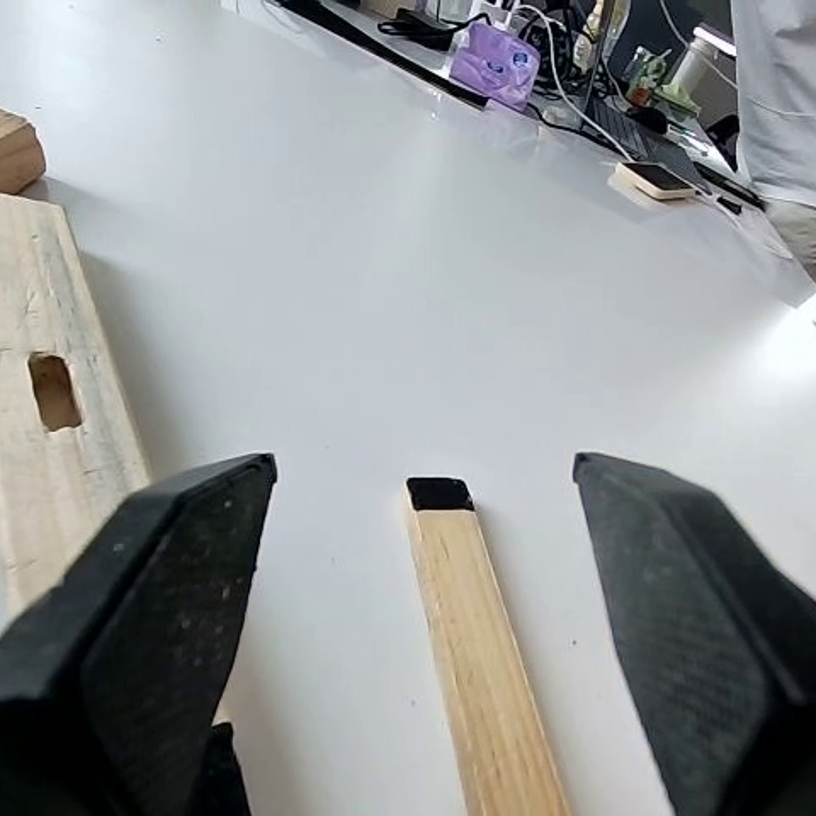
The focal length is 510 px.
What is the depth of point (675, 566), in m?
0.07
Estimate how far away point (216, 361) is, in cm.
18.7
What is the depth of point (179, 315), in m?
0.19
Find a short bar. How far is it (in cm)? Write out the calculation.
Position in the image: (480, 665)
Opposite edges: (434, 660), (515, 640)
Apparent span = √((515 - 434)² + (660 - 640)²) = 83 px
True span ≈ 2.3 cm
Distance from the camera = focal length · true span / apparent span = 510 · 2.3 / 83 = 14.1 cm
